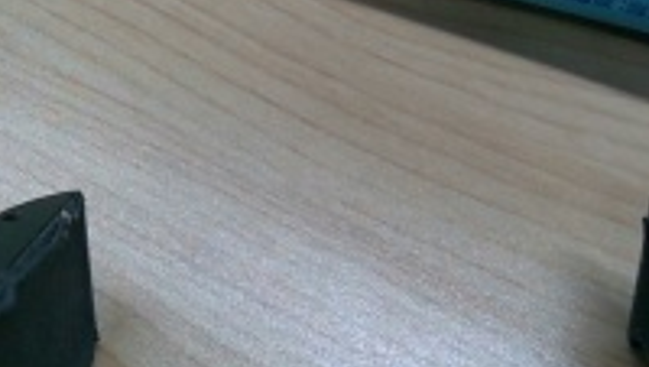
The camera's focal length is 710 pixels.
Query: Can you tell how much farther the camera is from the surface at <524, 63> than from the surface at <627, 329>?
Result: roughly 0.9 in
Query: If you measured from the camera, would the surface at <189, 290> or the surface at <115, 60> be closer?
Result: the surface at <189, 290>
Query: Give me the direct distance from the surface at <627, 329> to the surface at <202, 43>.
Result: roughly 3.4 in
Query: What's the length of the vector from the surface at <24, 264> to the surface at <524, 63>?
Result: roughly 3.7 in
Query: Where along the depth axis is the surface at <316, 82>, counting from the camera?
Result: roughly 5.0 in
Query: Looking at this photo, what's the depth of the surface at <24, 264>?
Result: roughly 2.8 in
Query: Give me the direct distance from the surface at <189, 290> to the surface at <316, 82>.
Result: roughly 1.7 in
Query: Give the depth of the surface at <202, 43> relative to the camera.
Result: roughly 5.1 in
